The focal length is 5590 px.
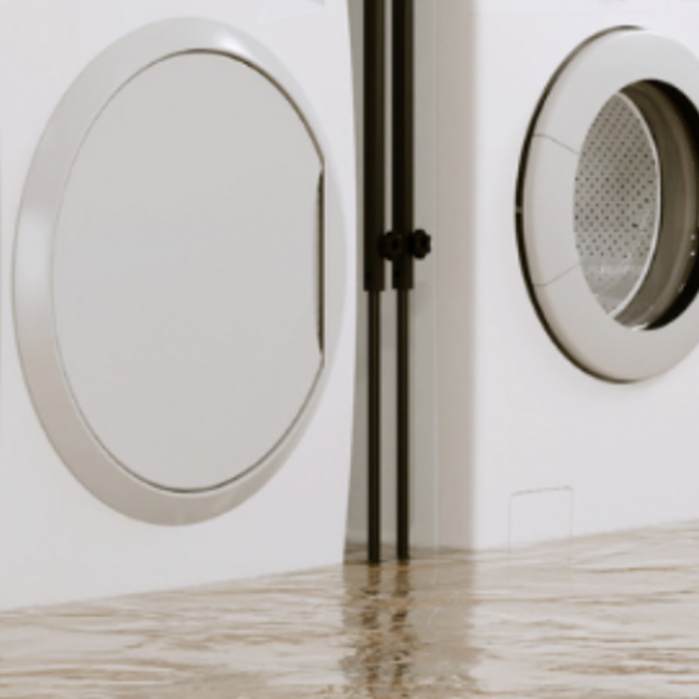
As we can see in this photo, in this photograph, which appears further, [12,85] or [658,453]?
[658,453]

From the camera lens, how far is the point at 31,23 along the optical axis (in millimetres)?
6639

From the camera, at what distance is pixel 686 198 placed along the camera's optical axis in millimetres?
8152

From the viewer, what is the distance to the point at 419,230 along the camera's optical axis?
7.46 m

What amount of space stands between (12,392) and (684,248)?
1758 mm

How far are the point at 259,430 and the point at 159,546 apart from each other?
0.25 meters

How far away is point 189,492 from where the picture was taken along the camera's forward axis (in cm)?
701

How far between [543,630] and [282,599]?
1.68 feet

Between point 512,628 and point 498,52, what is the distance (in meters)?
1.24

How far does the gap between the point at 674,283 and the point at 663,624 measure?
5.43 ft

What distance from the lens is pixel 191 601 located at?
6881 mm

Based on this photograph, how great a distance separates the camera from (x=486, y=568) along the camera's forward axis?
7359mm

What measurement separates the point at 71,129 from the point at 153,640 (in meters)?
0.68

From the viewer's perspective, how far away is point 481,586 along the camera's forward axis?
7088 mm

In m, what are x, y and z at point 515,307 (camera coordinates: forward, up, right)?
(7.64, 0.06, 0.23)

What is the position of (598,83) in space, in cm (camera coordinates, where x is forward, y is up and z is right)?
(770, 37, 34)

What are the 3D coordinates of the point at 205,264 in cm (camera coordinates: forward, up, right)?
(699, 11, -18)

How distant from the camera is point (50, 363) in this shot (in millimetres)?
6681

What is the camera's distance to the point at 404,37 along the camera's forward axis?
740 cm
